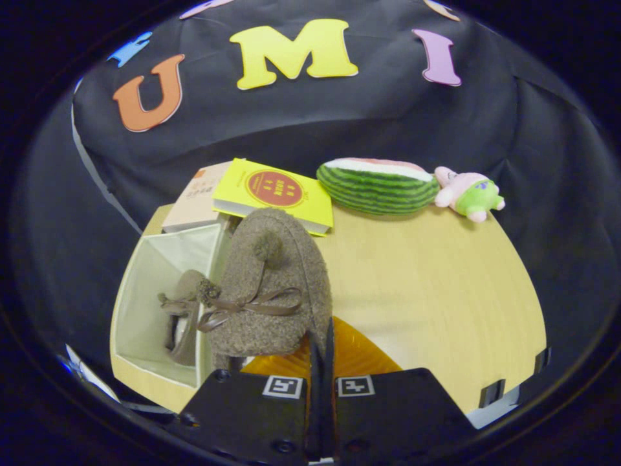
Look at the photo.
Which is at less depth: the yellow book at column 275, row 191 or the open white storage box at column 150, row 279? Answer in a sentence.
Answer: Comparing the yellow book at column 275, row 191 and the open white storage box at column 150, row 279, the smaller distance from the camera belongs to the open white storage box.
